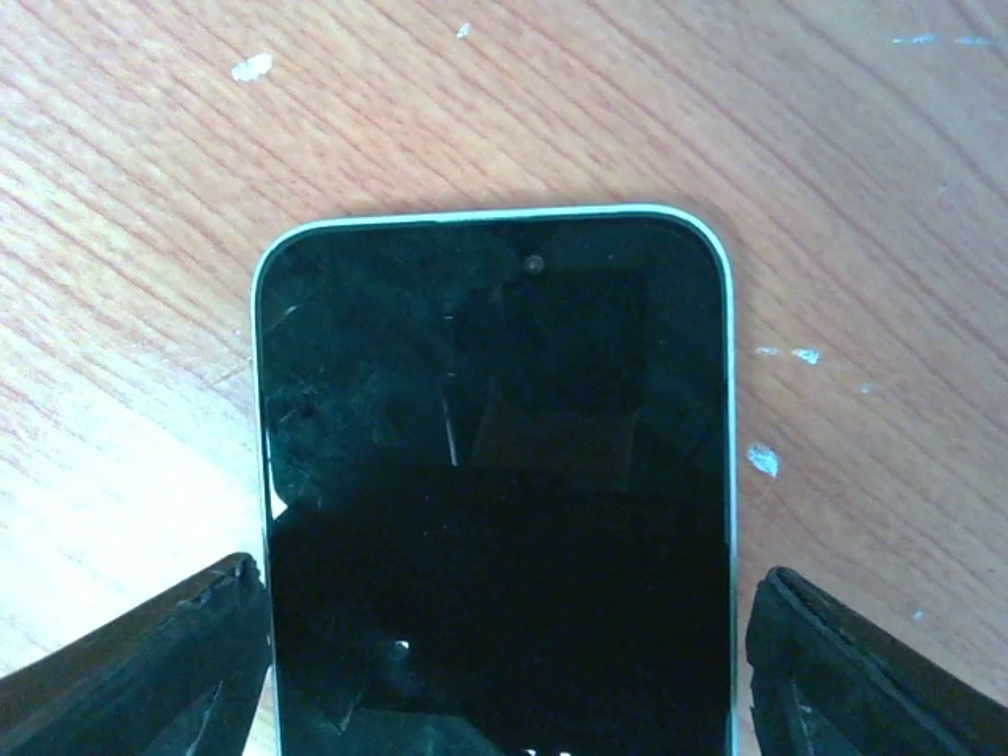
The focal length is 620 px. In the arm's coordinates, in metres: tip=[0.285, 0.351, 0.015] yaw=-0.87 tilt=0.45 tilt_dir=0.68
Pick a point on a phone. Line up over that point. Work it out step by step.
Phone: pixel (496, 473)
Spot straight below the gripper: (512, 584)
Offset right in the picture ≈ -0.002 m
Offset up in the picture ≈ 0.018 m
Picture right, in the arm's axes = (cos(yaw), sin(yaw)) = (cos(-0.87), sin(-0.87)) = (0.645, -0.764)
Picture up, in the arm's axes = (-sin(yaw), cos(yaw)) = (0.764, 0.645)
Move = offset right × picture right + offset up × picture up = -0.002 × (0.645, -0.764) + 0.018 × (0.764, 0.645) = (0.012, 0.013) m
Target = tip + move = (0.285, 0.351) + (0.012, 0.013) = (0.297, 0.364) m
Distance to move = √(0.012² + 0.013²) = 0.018 m
Lined up already (within 0.02 m)? 0.018 < 0.02, so yes
